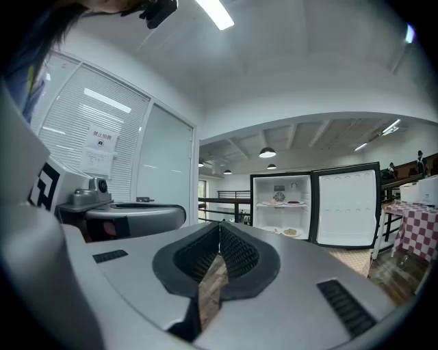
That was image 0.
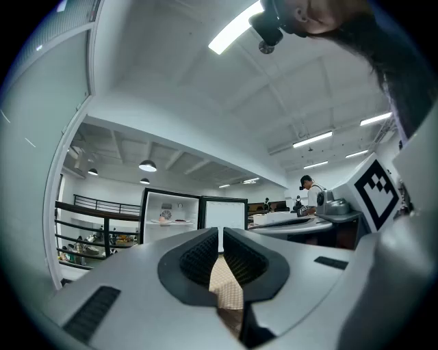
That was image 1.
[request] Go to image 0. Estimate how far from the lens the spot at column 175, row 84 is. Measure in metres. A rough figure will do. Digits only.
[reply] 1.5
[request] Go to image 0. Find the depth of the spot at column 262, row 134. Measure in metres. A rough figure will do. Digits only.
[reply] 3.7
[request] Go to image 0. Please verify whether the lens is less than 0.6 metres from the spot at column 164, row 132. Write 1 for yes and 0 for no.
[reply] 0
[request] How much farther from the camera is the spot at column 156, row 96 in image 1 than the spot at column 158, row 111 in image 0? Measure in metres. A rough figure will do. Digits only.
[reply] 0.2
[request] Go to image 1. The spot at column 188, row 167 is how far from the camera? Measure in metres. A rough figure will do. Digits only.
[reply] 5.0
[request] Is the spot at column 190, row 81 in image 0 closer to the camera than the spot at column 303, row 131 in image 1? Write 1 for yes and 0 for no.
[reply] 1
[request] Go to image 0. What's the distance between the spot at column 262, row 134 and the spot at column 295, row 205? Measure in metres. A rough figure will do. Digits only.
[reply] 3.7
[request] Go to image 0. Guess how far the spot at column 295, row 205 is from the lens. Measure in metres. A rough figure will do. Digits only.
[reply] 0.6
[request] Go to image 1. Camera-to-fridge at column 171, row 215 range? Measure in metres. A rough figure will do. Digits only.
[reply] 0.8
